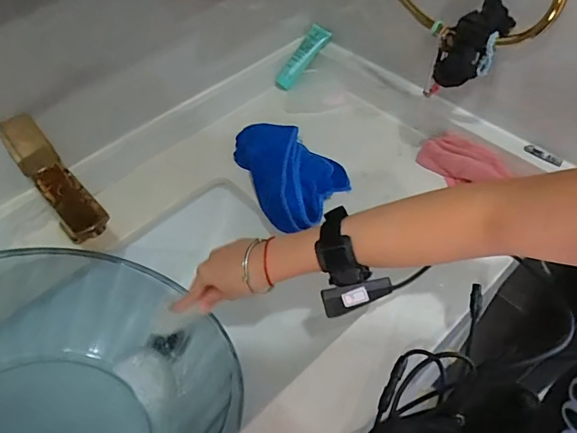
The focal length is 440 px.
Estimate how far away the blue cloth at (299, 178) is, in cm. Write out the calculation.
Endpoints: (236, 136), (322, 218)
Physical span ≈ 17.1 cm
Span in the image = sqrt((322 - 236)^2 + (218 - 136)^2) = 119 px
Distance from the camera = focal length * physical span / span in the image = 440 * 17.1 / 119 = 63.2 cm
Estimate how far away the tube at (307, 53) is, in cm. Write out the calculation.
Endpoints: (323, 27), (278, 87)
Physical span ≈ 13.2 cm
Span in the image = sqrt((323 - 278)^2 + (87 - 27)^2) = 75 px
Distance from the camera = focal length * physical span / span in the image = 440 * 13.2 / 75 = 77.4 cm
